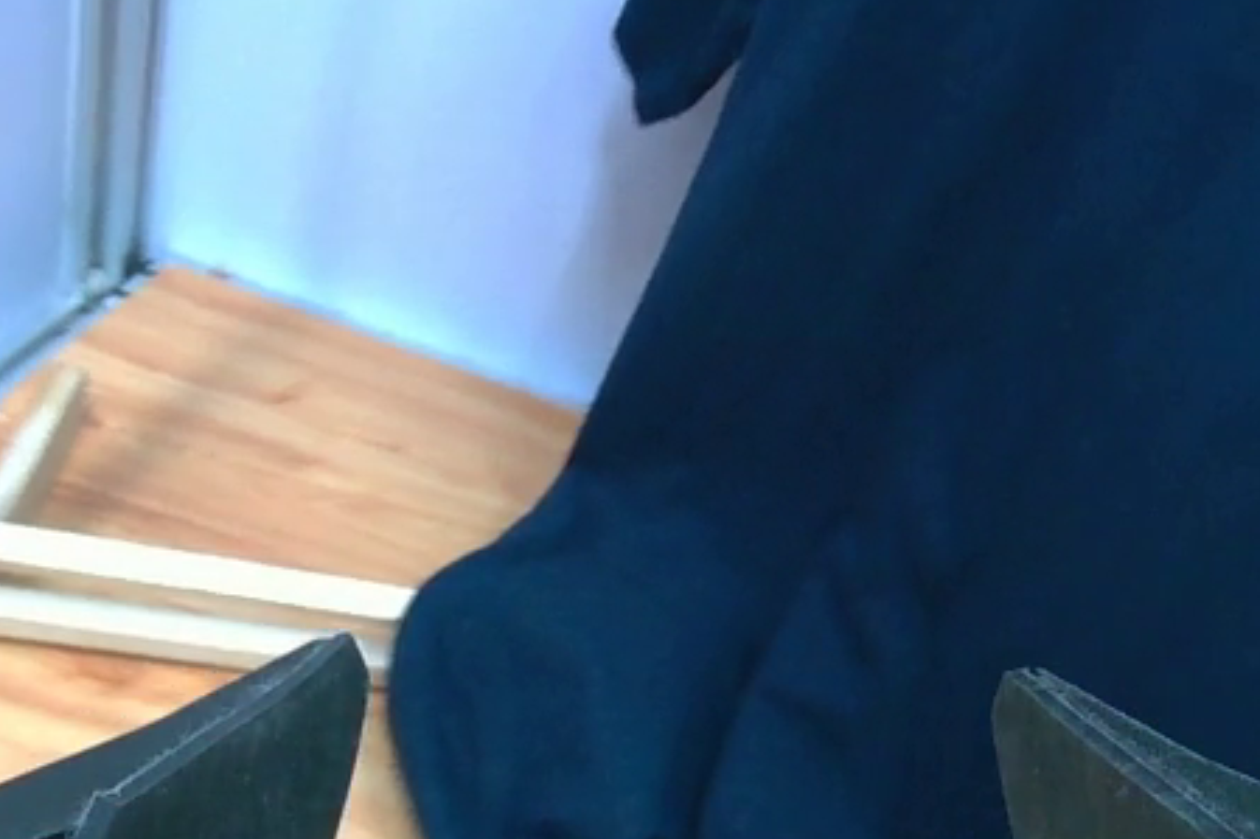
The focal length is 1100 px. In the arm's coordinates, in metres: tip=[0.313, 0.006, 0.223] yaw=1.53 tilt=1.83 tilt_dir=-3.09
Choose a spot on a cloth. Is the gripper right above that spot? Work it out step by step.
Cloth: at (1098, 329)
Where the gripper would land: below the image
Offset right in the image: about 0.118 m
Offset up in the image: about 0.183 m
Image right, in the arm's axes = (cos(yaw), sin(yaw)) = (cos(1.53), sin(1.53)) = (0.041, 0.999)
Image up, in the arm's axes = (-sin(yaw), cos(yaw)) = (-0.999, 0.041)
Move = offset right * image right + offset up * image up = 0.118 * (0.041, 0.999) + 0.183 * (-0.999, 0.041) = (-0.178, 0.125) m
Target = tip + move = (0.313, 0.006) + (-0.178, 0.125) = (0.135, 0.131) m
Length of the move = sqrt((-0.178)^2 + 0.125^2) = 0.218 m
Lined up (within 0.02 m)? 0.218 >= 0.02, so no
